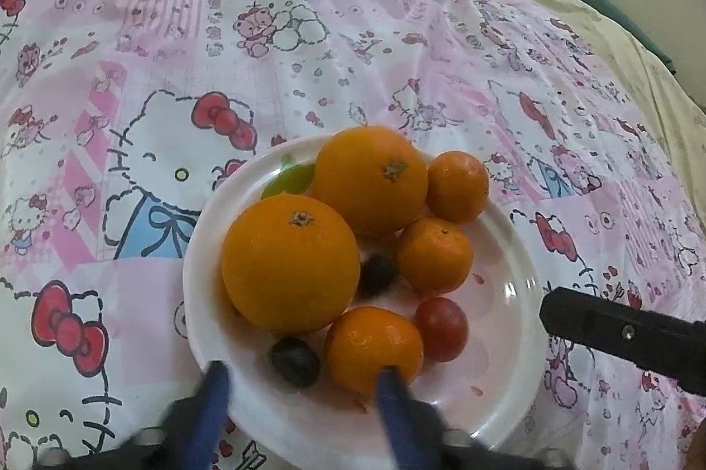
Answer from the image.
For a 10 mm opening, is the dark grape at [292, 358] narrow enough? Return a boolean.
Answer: false
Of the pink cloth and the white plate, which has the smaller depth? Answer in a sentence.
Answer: From the camera's viewpoint, the closer of the pink cloth and the white plate is the white plate.
